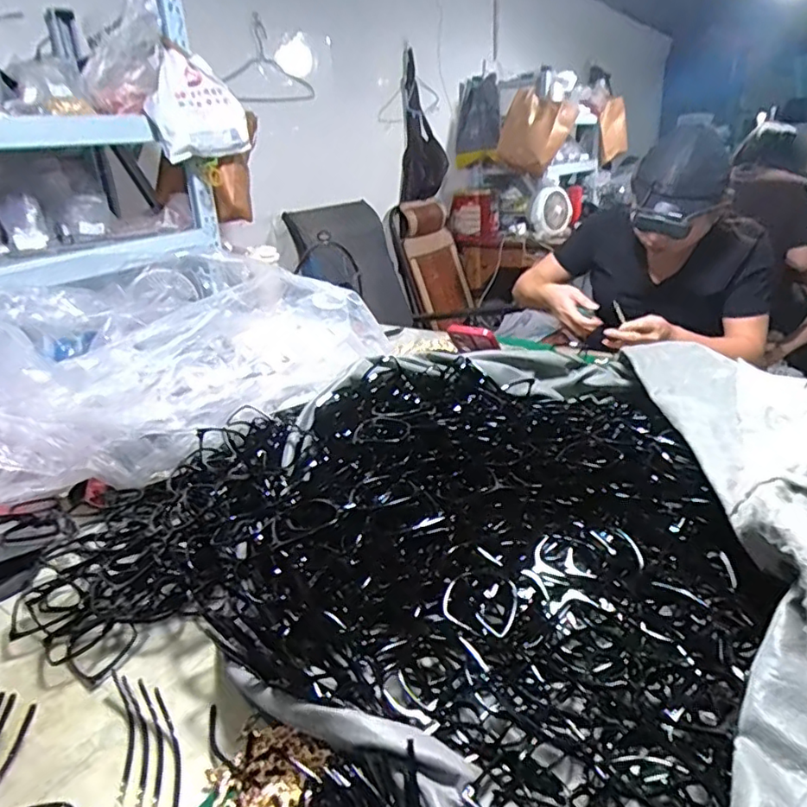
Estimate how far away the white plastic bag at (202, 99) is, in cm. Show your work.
Edges: (174, 46), (174, 164)
Actual span: about 24.8 cm
Span in the image = 164 - 46 = 118 px
Focal length: about 590 px
Depth = focal length * actual span / span in the image = 590 * 24.8 / 118 = 124.0 cm
